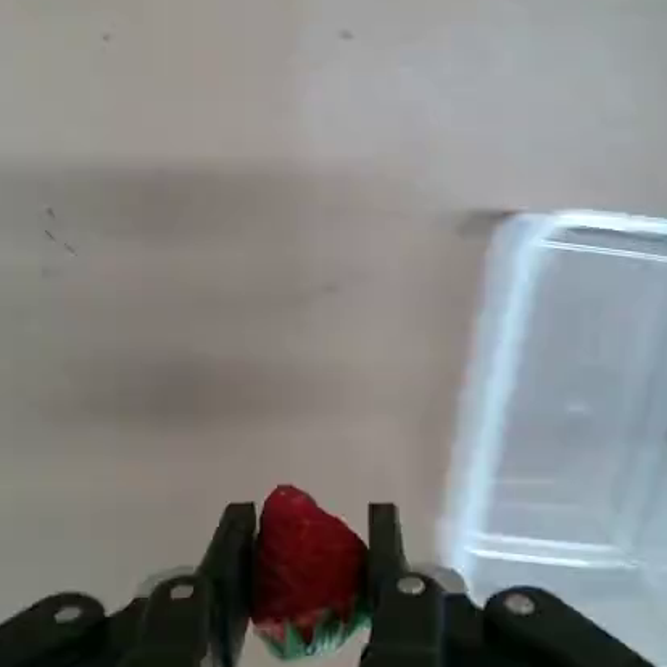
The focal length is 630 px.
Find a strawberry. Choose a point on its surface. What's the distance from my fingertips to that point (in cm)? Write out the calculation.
Where the fingertips would meet: at (315, 529), depth ≈ 15.6 cm
Strawberry: at (303, 564), depth ≈ 14.0 cm
Forward = object depth − fingertip depth = 14.0 − 15.6 = -1.6 cm
Right of the fingertips ≈ -0.2 cm
Down from the fingertips ≈ 0.3 cm
Total distance = √(forward² + right² + down²) = √((-1.6)² + (-0.2)² + 0.3²) = 1.6 cm
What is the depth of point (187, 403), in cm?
31.3
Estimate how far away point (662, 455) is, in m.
0.322
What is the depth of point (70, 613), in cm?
10.4
